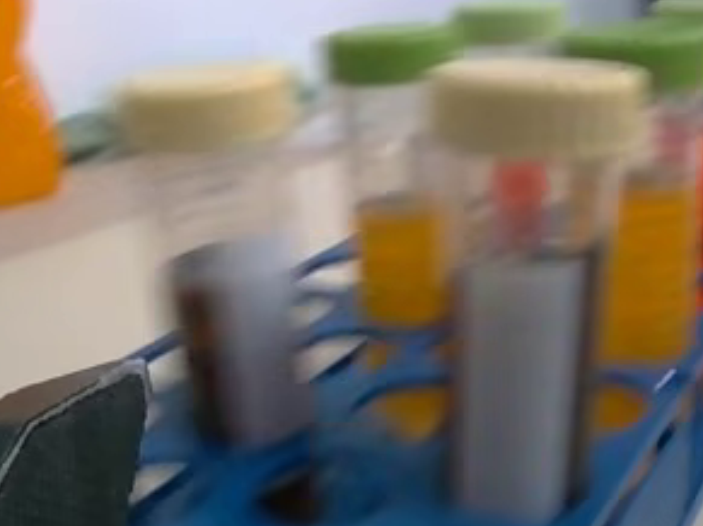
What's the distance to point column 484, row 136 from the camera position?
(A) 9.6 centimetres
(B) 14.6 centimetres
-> (B)
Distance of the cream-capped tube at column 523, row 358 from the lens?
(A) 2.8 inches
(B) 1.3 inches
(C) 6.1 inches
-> (C)
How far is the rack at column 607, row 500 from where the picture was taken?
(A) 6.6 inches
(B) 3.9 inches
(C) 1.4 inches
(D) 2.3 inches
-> (A)
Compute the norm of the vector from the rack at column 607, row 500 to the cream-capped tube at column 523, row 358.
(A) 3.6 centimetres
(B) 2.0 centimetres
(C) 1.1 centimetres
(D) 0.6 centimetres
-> (A)
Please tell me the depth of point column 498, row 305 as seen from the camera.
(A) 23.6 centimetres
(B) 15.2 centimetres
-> (B)
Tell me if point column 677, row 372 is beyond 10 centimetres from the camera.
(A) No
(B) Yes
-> (B)
